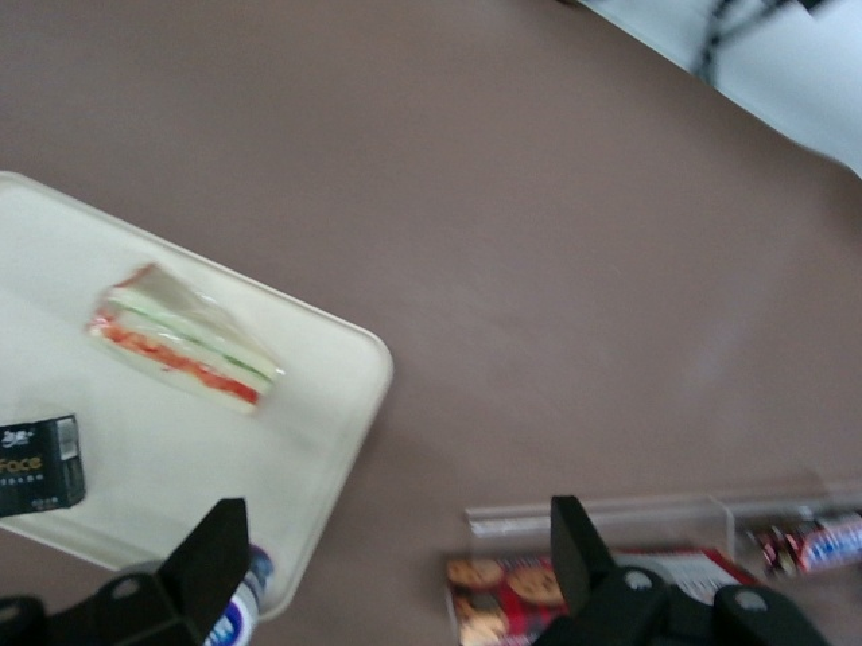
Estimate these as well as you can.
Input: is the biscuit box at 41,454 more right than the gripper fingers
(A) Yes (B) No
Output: B
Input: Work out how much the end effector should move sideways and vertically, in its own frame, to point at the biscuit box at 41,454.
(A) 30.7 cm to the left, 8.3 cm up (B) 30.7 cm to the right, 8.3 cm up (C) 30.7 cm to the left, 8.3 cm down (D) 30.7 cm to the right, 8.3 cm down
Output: C
